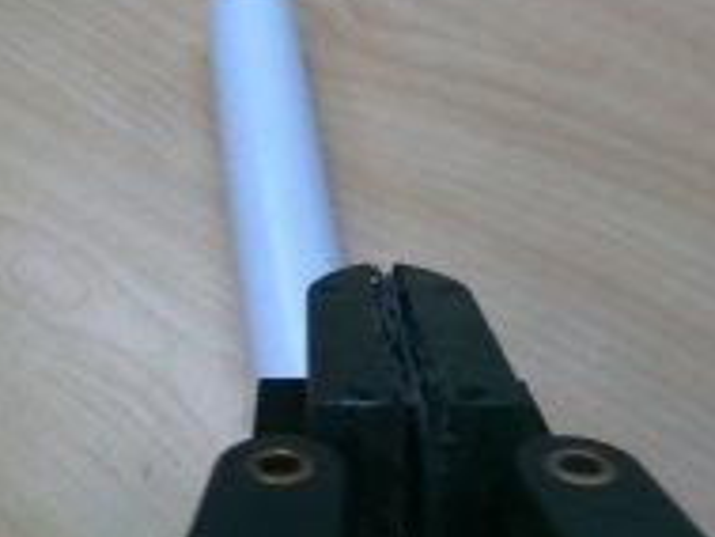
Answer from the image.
[INFO] viewer distance to the white toothbrush at 270,149: 20 centimeters
[INFO] range offset the spot at pixel 440,28 behind the spot at pixel 414,236: 4 centimeters
[INFO] the spot at pixel 558,183 observed depth: 22 centimeters
[INFO] sensor-to-spot at pixel 338,395 distance: 8 centimeters
[INFO] the spot at pixel 580,20 to the spot at pixel 293,111 depth separation: 4 centimeters
[INFO] the spot at pixel 561,209 depth (from camera): 21 centimeters
[INFO] estimated 3D distance, the white toothbrush at 270,149 to the spot at pixel 580,20: 11 centimeters
